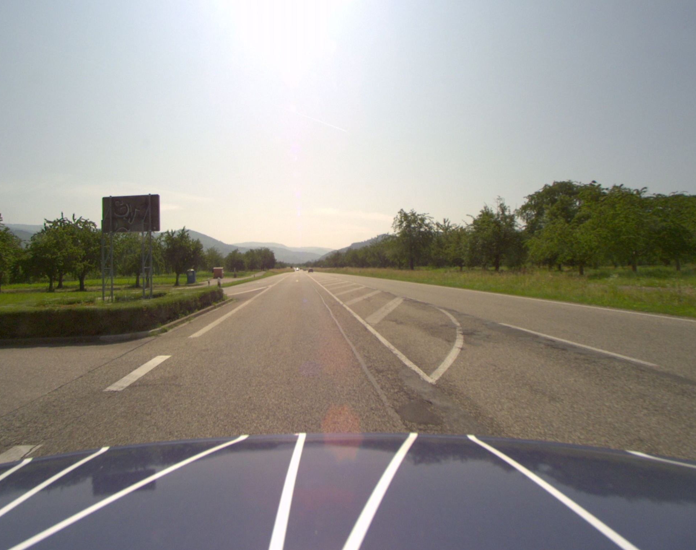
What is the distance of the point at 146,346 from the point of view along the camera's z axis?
692cm

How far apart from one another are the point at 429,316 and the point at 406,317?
0.67 m

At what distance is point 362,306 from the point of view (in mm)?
13560

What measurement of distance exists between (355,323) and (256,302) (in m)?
7.60

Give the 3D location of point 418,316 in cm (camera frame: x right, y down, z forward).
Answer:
(211, 130, 1076)

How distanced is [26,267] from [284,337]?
33360 mm

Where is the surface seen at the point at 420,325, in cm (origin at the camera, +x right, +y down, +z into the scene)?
(190, 137, 939)

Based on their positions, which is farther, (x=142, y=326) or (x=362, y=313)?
(x=362, y=313)

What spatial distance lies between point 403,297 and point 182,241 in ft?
120

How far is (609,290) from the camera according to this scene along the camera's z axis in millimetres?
16115

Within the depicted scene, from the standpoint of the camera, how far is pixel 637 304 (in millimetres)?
12408

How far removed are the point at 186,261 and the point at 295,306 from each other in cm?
3562

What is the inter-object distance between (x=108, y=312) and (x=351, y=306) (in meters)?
8.61

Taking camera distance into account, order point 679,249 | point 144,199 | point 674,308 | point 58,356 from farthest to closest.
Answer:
1. point 679,249
2. point 674,308
3. point 144,199
4. point 58,356

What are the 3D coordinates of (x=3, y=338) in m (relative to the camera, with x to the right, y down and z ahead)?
(-7.89, 1.46, 6.50)

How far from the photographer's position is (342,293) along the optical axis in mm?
19697

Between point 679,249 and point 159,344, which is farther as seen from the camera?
point 679,249

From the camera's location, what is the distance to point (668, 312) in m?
10.4

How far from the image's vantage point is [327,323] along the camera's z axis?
9620 millimetres

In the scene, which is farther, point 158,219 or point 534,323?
point 158,219

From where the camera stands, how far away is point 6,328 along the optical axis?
6529mm

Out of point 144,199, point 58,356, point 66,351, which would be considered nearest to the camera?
point 58,356

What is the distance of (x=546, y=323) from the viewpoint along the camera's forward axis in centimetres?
947
